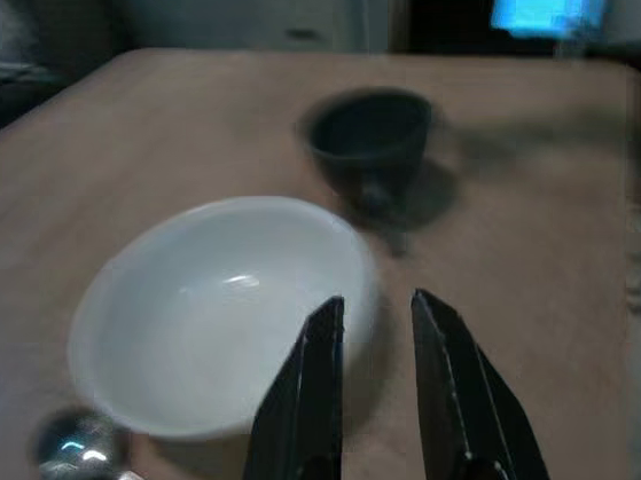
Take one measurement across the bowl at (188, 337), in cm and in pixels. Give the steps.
Real size: about 16.7 cm
Opposite edges: (88, 402), (354, 230)
Size in the image = sqrt((354 - 88)^2 + (402 - 230)^2) = 317 px
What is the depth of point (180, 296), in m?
0.295
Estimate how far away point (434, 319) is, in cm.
8.9
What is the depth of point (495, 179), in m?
0.380
